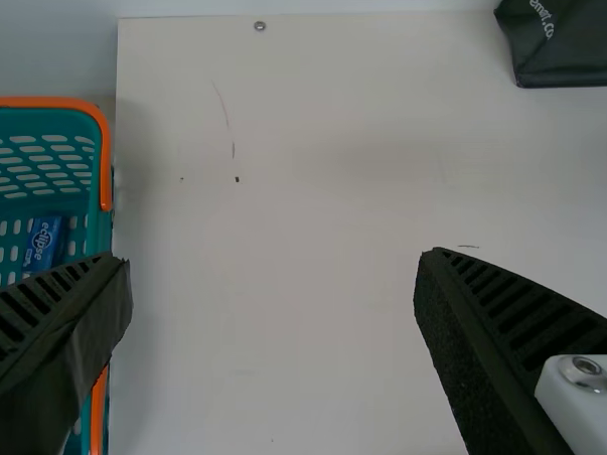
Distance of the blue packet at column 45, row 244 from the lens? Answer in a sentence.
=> That's 19.4 inches.
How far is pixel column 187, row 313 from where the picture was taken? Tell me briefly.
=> 14.7 inches from the camera.
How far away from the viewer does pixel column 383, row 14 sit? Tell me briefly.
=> About 19.9 inches from the camera.
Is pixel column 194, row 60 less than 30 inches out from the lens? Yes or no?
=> Yes
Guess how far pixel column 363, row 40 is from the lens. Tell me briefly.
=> About 19.3 inches from the camera.
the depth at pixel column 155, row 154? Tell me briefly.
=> 16.6 inches or so.
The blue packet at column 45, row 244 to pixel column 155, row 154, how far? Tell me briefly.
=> 8.2 inches or so.
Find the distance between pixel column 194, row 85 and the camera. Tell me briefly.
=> 17.7 inches, roughly.
